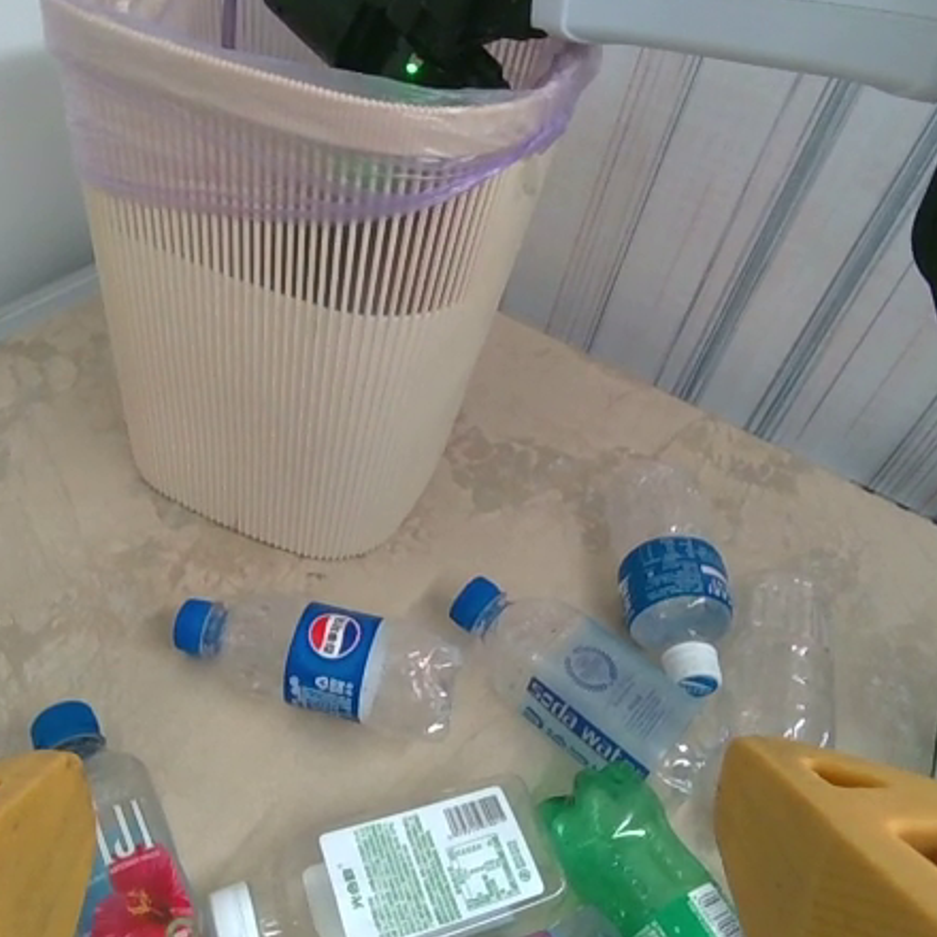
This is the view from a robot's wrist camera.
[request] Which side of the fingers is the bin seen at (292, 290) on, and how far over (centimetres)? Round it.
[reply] 5 cm left
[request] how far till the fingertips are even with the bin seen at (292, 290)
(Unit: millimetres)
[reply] 321 mm
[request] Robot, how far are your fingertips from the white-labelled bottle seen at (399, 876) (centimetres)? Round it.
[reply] 31 cm
